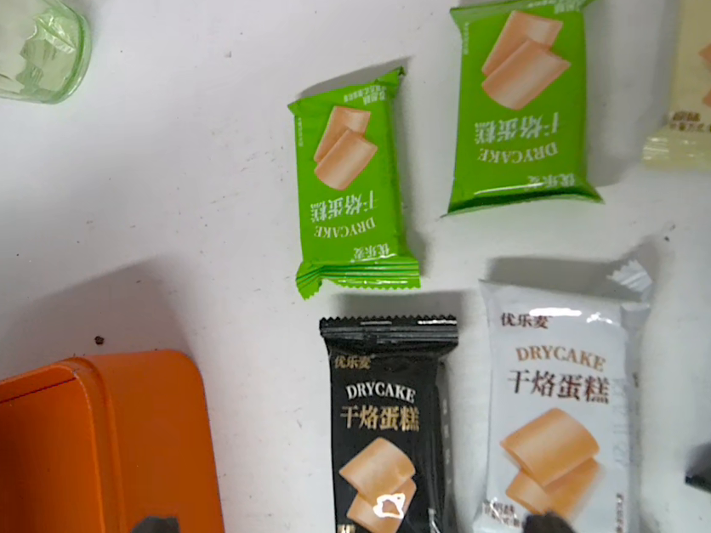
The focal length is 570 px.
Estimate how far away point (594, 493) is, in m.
0.174
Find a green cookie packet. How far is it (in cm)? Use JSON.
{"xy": [351, 218], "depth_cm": 22.5}
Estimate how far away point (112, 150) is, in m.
0.314
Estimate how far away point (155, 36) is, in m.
0.310
